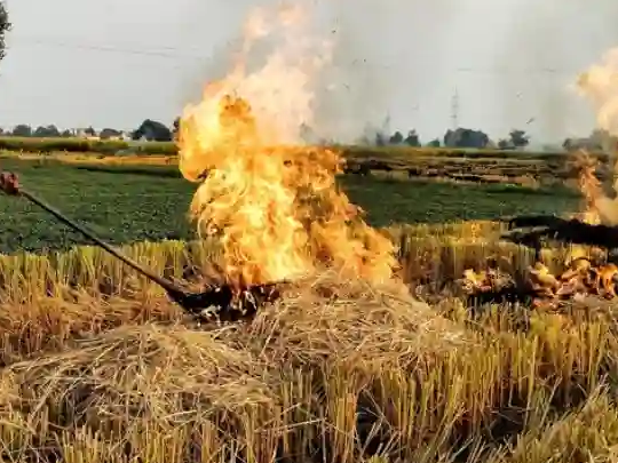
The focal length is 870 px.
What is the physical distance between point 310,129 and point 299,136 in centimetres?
14

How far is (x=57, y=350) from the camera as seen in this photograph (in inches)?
162

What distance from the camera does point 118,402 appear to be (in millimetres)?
2904

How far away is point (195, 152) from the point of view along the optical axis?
15.8 ft

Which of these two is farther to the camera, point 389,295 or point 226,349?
point 389,295

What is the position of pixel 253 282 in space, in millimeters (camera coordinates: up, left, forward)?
(-267, 288, 4486)

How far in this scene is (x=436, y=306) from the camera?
453 cm

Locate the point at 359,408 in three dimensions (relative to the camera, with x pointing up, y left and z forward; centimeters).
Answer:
(-64, -18, 315)

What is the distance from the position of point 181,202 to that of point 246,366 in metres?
12.6

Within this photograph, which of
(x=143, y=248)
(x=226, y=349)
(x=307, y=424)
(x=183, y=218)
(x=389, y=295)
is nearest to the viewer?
(x=307, y=424)

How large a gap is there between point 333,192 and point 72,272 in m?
1.88

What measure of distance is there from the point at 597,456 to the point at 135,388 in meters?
1.53

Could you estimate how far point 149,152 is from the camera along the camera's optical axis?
68.6 ft

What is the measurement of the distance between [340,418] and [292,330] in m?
0.88

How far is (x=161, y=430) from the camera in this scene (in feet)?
9.01

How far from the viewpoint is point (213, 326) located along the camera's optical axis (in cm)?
394

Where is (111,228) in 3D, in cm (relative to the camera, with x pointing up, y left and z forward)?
(5, 281, 1226)

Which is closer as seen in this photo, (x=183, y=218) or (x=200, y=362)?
(x=200, y=362)

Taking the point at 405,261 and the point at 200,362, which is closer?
the point at 200,362

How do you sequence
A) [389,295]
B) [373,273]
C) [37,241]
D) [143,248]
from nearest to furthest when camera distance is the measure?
[389,295]
[373,273]
[143,248]
[37,241]

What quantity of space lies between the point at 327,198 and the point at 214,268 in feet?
3.01

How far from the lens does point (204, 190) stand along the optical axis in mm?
4789

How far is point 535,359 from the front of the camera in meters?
3.49
